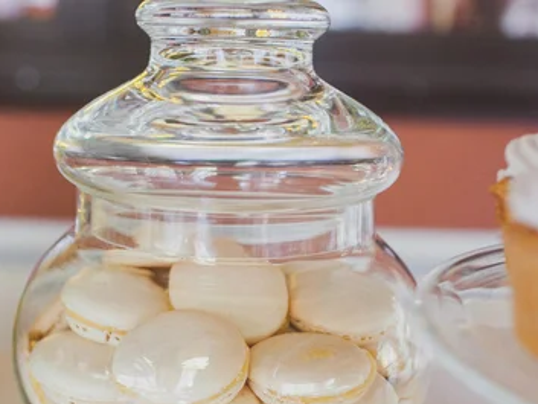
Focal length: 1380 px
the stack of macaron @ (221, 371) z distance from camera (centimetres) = 40.6
